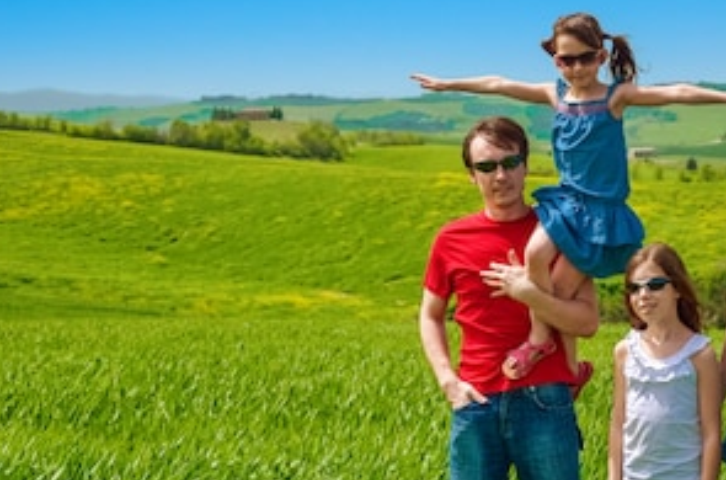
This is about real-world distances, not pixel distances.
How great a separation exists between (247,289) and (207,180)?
22.5 m

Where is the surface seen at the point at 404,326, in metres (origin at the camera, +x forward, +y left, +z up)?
(34.21, -1.34, -2.71)

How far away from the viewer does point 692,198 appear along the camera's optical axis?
7274cm

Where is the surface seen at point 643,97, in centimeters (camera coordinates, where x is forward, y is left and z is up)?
(415, -109, 55)

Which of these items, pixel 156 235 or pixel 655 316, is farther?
pixel 156 235

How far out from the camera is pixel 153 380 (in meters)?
11.3

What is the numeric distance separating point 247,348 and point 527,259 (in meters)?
14.0

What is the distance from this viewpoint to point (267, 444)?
285 inches

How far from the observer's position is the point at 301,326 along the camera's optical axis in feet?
102

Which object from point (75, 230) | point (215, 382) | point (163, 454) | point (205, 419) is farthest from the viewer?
point (75, 230)

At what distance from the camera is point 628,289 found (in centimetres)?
429

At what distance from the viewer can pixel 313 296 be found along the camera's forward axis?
179 feet

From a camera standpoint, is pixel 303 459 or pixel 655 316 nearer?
pixel 655 316

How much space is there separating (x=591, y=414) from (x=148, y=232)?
5720 centimetres

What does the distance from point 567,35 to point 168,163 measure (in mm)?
77909

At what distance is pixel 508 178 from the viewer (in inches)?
174

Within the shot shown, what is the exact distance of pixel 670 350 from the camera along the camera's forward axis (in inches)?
168

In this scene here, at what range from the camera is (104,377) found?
11.2 metres

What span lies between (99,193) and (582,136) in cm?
7002

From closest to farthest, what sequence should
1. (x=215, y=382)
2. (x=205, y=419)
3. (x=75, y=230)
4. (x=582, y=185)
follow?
1. (x=582, y=185)
2. (x=205, y=419)
3. (x=215, y=382)
4. (x=75, y=230)

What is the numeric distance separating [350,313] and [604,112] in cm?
4592

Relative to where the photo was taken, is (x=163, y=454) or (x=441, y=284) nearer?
(x=441, y=284)

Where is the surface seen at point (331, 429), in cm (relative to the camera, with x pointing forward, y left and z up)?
(841, 24, -145)
